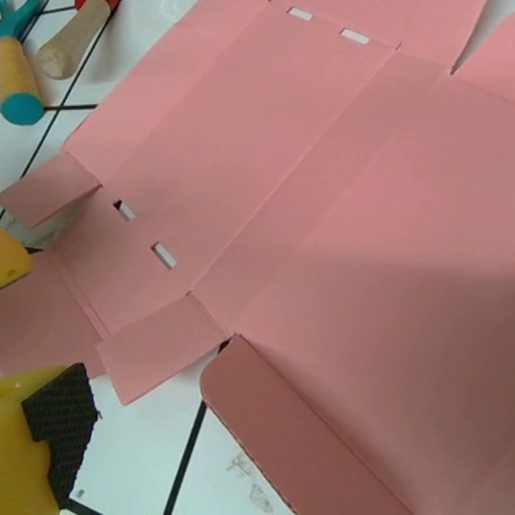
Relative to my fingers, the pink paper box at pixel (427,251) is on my right.
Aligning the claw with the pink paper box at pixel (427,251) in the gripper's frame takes 3.2 cm right and 3.7 cm down.
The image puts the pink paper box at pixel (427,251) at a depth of 20.3 cm.
